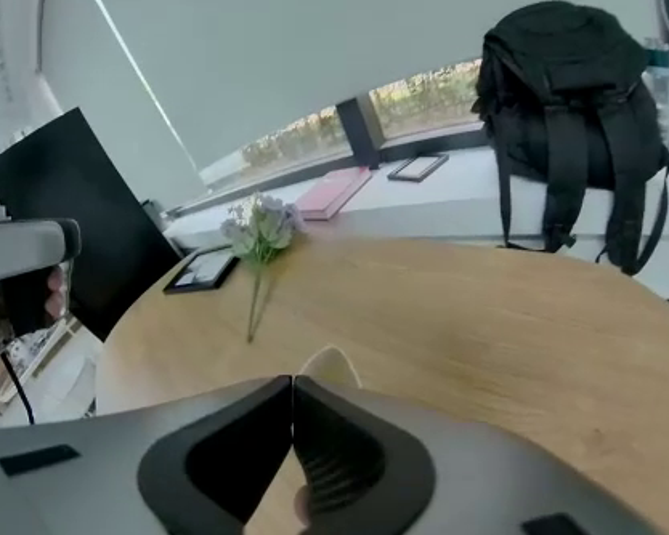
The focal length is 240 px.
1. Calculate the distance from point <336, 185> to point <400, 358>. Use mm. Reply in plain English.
Straight-line distance, point <336, 185> to point <400, 358>: 580 millimeters.
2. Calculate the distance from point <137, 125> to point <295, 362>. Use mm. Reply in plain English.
Straight-line distance, point <137, 125> to point <295, 362>: 1520 millimeters.
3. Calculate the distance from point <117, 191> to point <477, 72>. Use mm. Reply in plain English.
Straight-line distance, point <117, 191> to point <477, 72>: 1080 millimeters.
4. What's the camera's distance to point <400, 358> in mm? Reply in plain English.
Point <400, 358> has a depth from the camera of 207 millimeters.
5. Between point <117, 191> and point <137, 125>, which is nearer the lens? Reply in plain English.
Between point <117, 191> and point <137, 125>, the nearer to the camera turns out to be point <117, 191>.
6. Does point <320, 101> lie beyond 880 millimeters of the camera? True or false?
False
